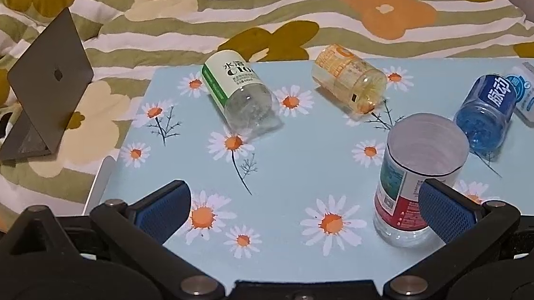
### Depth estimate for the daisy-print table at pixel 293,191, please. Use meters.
Estimated at 0.359 m.

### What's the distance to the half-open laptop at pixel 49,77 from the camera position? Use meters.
The half-open laptop at pixel 49,77 sits about 0.642 m away.

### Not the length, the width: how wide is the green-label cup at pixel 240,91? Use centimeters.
6.1 cm wide.

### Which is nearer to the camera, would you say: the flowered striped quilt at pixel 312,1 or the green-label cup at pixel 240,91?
The green-label cup is the nearer one.

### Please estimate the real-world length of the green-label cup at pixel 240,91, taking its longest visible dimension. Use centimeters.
11.9 cm end to end.

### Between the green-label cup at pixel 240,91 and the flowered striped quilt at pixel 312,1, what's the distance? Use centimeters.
Somewhere around 62.9 cm.

